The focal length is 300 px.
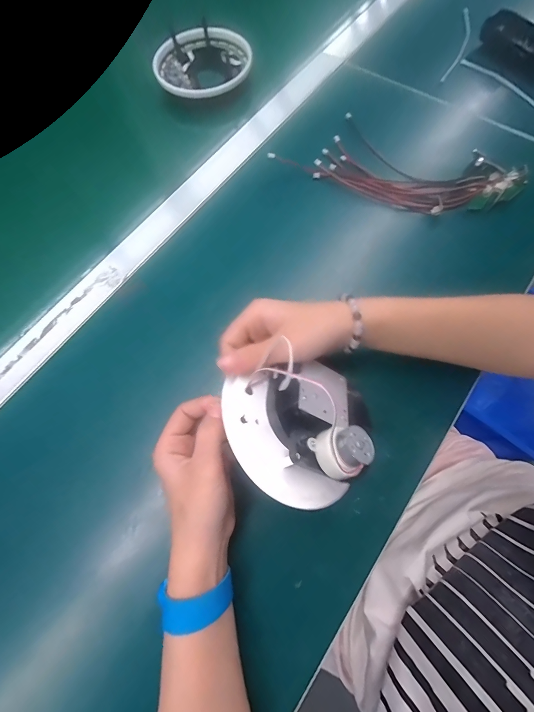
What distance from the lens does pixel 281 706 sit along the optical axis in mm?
210

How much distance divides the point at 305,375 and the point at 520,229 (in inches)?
13.22

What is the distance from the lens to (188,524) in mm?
196

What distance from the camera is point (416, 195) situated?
343 millimetres

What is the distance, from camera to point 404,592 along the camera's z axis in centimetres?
29.2

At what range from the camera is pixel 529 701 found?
16.9cm

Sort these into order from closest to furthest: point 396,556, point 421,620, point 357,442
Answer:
point 357,442, point 421,620, point 396,556

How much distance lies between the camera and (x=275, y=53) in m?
1.704

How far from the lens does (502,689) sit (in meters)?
0.177

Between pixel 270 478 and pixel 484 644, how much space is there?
183mm

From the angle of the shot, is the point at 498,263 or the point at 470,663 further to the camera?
the point at 498,263

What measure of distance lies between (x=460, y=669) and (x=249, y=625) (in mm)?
142

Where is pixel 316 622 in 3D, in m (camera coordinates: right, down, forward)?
(0.038, 0.206, 0.232)

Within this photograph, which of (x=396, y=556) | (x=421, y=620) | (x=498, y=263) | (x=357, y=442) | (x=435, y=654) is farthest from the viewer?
(x=498, y=263)

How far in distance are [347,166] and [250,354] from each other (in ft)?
0.972

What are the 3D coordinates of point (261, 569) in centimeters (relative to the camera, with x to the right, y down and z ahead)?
(-0.5, 17.3, 24.3)

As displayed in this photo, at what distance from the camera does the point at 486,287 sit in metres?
0.366

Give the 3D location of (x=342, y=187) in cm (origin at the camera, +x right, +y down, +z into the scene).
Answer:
(9.1, -20.2, 36.0)

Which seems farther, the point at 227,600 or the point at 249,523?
the point at 249,523

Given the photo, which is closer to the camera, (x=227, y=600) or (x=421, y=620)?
(x=227, y=600)

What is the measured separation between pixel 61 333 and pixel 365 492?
329mm

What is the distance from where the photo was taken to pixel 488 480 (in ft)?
1.156
